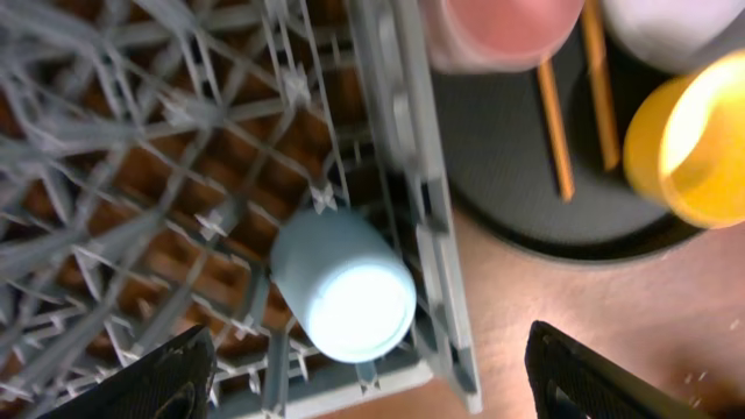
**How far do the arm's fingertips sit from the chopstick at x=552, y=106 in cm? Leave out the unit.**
25.7

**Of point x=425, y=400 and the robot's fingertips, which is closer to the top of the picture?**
the robot's fingertips

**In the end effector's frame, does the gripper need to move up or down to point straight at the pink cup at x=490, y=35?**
up

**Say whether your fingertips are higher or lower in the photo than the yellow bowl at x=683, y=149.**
lower

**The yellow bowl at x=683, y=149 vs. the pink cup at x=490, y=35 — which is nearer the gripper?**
pink cup

